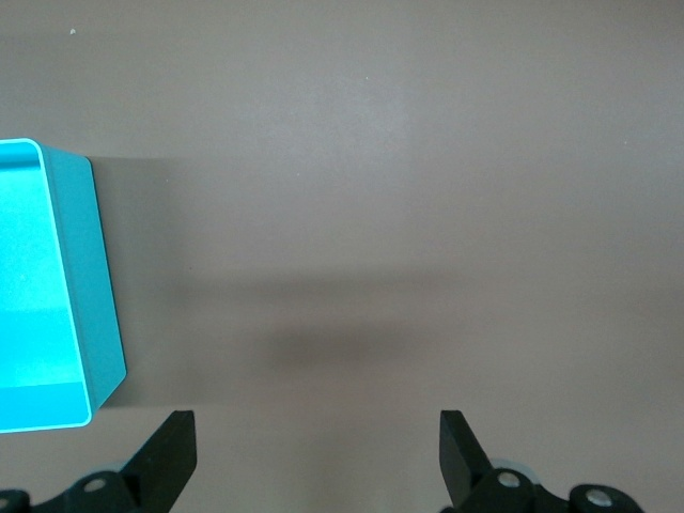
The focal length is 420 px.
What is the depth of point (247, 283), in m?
0.557
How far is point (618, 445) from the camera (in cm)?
61.4
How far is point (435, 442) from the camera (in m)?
0.607
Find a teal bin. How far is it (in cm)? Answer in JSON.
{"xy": [62, 366], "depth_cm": 57.4}
